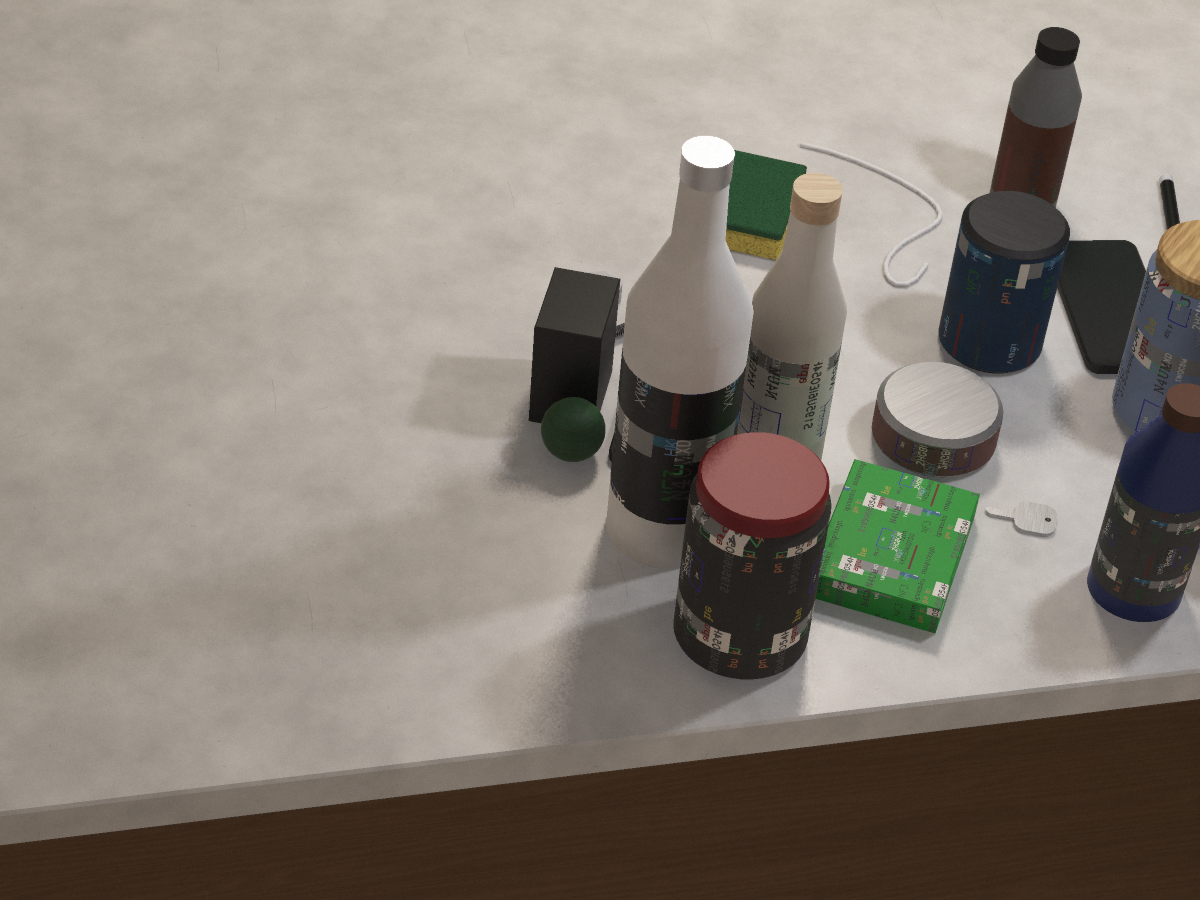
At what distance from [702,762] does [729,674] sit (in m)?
0.85

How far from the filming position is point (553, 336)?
1.63 m

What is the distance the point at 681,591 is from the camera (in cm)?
151.9

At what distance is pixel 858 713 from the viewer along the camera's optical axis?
1522 mm

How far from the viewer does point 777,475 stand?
57.72 inches

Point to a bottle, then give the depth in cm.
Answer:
(1152, 515), 152.9 cm

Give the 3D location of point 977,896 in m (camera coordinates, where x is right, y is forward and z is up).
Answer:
(0.341, 2.266, -0.403)

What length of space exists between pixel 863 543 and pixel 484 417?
276mm

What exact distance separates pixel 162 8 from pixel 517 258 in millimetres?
415

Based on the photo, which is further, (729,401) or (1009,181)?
(1009,181)

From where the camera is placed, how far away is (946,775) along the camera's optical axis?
7.763 ft

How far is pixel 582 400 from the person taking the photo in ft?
5.41

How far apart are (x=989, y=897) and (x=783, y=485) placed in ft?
3.04

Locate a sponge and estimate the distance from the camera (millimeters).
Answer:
[760,204], 1839 millimeters

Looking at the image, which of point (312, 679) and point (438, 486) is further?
point (438, 486)

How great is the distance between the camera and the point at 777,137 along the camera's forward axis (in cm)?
194.2

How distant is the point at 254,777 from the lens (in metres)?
1.45

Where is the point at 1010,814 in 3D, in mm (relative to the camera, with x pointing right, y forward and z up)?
(382, 2337, -340)
